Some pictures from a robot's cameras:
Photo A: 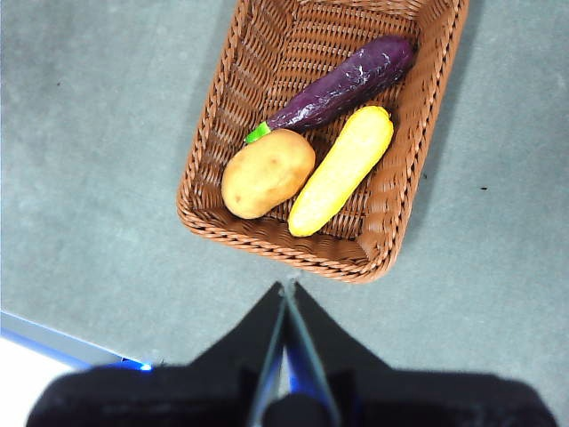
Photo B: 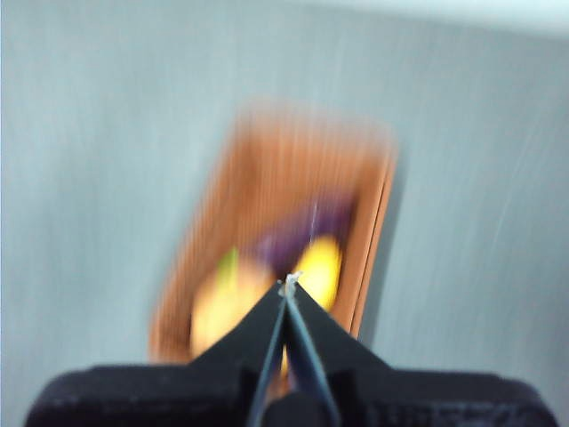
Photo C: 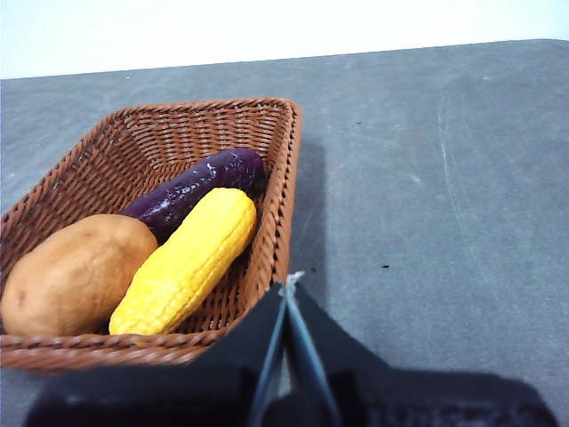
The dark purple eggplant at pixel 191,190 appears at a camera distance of thirty-one centimetres.
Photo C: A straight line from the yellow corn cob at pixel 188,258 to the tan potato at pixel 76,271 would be six centimetres long.
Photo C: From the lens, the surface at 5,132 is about fifty-five centimetres away.
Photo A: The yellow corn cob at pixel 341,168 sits thirty-five centimetres from the camera.
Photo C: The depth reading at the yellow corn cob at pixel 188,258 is twenty-four centimetres.
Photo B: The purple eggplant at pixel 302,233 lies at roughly forty-four centimetres from the camera.
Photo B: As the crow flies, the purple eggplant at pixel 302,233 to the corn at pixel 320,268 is five centimetres.
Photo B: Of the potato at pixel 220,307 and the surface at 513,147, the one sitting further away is the surface at 513,147.
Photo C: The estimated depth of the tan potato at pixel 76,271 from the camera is twenty-two centimetres.
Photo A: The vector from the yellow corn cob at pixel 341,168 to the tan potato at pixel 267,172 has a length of six centimetres.
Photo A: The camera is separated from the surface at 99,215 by forty-three centimetres.
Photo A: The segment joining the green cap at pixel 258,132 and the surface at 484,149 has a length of twenty-two centimetres.
